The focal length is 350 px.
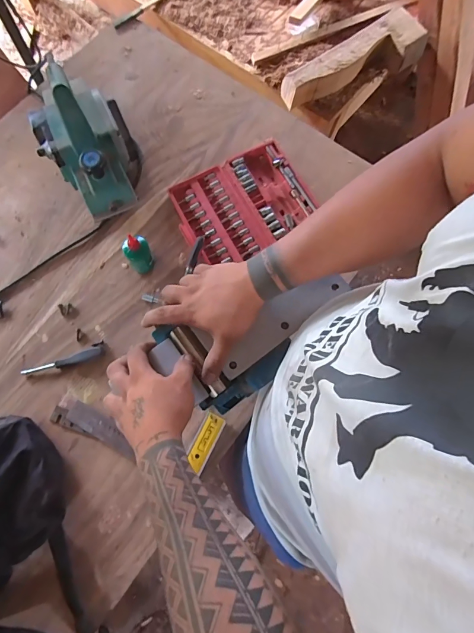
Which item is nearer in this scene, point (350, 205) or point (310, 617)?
point (350, 205)

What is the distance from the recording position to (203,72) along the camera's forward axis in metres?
0.79

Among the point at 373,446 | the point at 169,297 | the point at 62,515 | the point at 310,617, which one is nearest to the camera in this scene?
the point at 373,446

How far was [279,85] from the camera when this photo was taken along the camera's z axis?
3.929ft

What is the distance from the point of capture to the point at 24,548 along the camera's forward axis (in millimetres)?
518

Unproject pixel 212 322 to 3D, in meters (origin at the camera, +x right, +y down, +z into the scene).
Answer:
(-0.034, 0.006, 0.447)

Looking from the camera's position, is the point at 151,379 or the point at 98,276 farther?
the point at 98,276

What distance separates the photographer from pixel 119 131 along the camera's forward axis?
2.107ft

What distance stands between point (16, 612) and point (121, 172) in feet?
2.45

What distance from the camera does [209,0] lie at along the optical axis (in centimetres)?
128.8

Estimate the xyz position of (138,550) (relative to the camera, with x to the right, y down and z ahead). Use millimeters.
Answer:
(-159, 368, 558)

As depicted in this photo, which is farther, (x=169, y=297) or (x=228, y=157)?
(x=228, y=157)

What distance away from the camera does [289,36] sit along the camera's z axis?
4.129 feet

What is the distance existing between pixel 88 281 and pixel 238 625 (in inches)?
22.44

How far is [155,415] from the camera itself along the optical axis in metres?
0.38

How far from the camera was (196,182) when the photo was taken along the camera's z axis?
70.8 centimetres

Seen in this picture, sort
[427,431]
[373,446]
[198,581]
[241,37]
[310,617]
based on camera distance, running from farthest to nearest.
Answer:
[241,37] → [310,617] → [198,581] → [373,446] → [427,431]

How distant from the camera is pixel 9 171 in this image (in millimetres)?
700

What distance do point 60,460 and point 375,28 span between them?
5.132ft

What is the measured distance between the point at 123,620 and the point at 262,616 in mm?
1126

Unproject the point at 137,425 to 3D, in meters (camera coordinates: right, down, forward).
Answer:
(-0.113, 0.120, 0.389)

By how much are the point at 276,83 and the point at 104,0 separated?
922 mm

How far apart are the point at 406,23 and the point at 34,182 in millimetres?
1347
